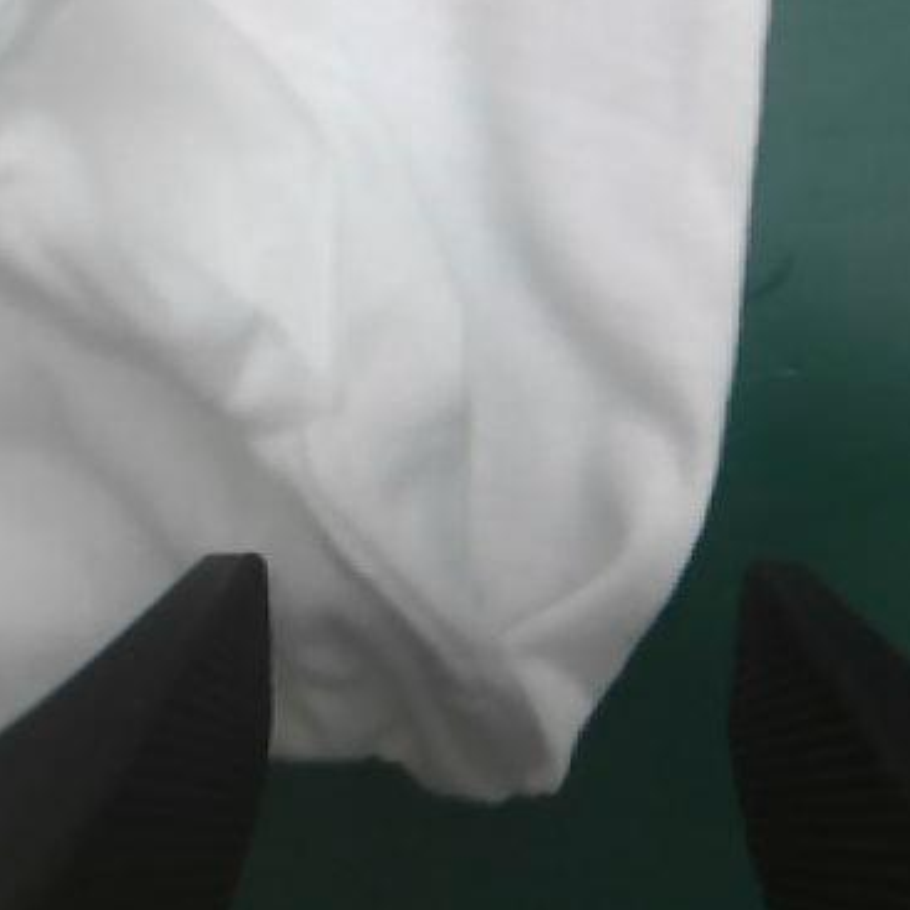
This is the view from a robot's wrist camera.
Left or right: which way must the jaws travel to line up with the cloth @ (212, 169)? left
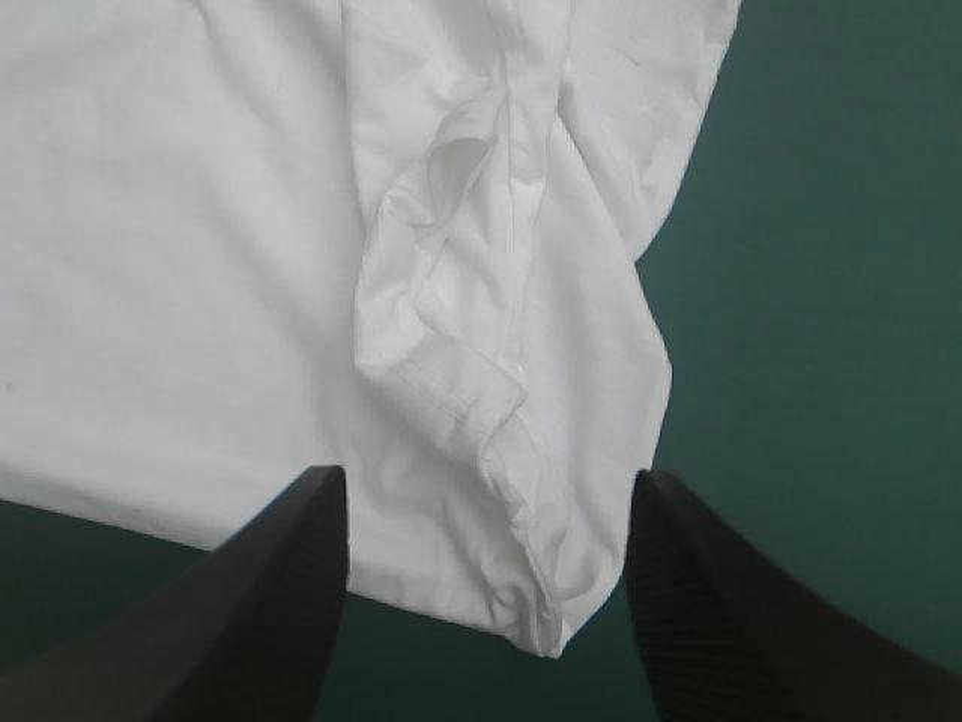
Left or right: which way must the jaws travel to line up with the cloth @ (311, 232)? left
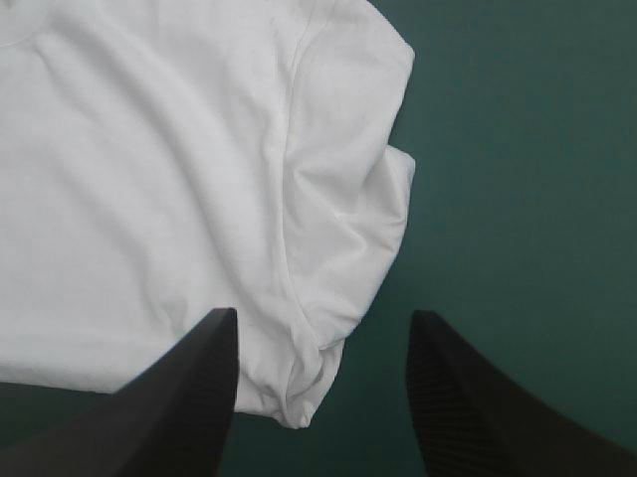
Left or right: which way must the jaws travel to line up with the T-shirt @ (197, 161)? left
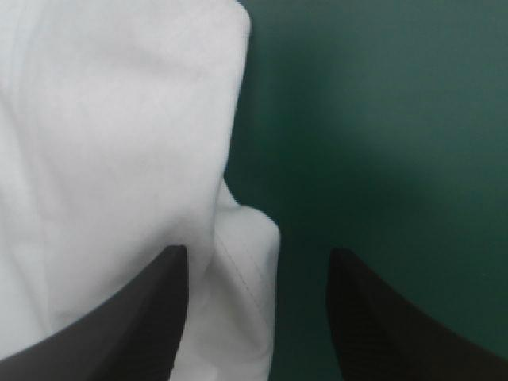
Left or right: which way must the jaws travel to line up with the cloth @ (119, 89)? left
